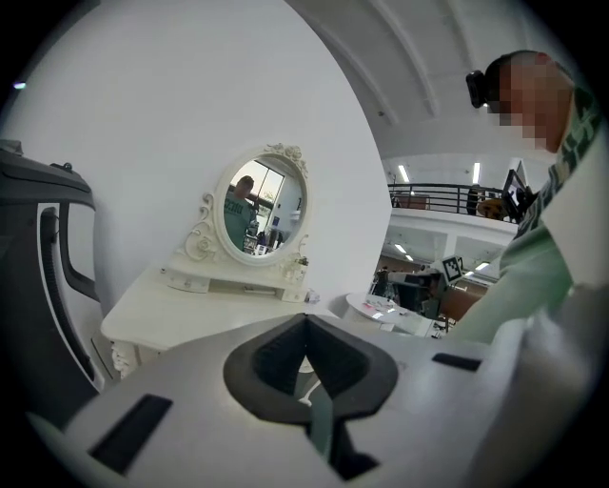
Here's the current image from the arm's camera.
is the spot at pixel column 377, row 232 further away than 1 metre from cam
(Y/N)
Y

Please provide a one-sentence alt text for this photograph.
A wide-angle gripper view shows a white vanity with an ornate mirror against a plain wall, while a person wearing a head-mounted device stands at the right.

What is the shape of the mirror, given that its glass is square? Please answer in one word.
Oval

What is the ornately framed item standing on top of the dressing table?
A mirror

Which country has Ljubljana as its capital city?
Ljubljana is the capital city of Slovenia.

